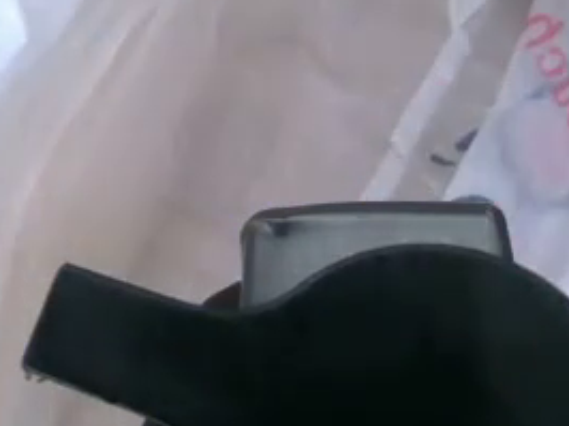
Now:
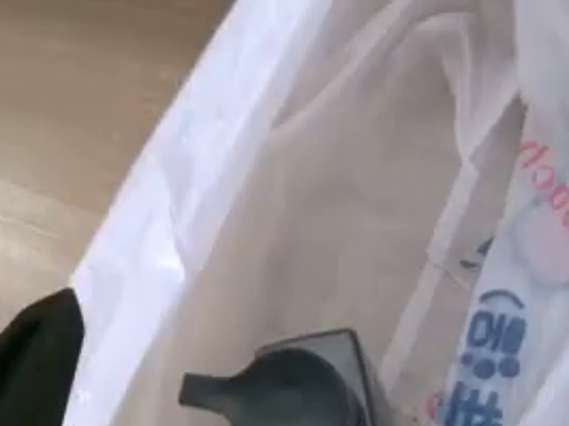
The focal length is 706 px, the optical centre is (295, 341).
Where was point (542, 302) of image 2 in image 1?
[529, 221]
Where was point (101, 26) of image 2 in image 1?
out of view
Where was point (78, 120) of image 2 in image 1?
out of view
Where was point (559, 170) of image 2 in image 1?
out of view
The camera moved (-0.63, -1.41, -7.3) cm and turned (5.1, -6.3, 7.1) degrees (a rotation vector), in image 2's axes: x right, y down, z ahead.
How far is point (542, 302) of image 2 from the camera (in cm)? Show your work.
Match in image 1: (529, 221)
Lens distortion: small
With the camera's turn undone = (529, 221) rotated by (-5.1, 6.3, -7.1) degrees = (601, 247)
Shift in x = 601 - 542 = 59 px
Pixels from centre = 601 - 295 = 306 px
Depth = (focal length * move right - pixels from centre * move ahead) / shift = (706 * (-0.63) - 306 * (-7.3)) / 59 = (-444.78 - (-2233.8)) / 59 = 1789.02 / 59 = 30.3 cm
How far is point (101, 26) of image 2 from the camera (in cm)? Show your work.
Match in image 1: out of view, so can't triangulate
Depth by eye ≈ 43.4 cm
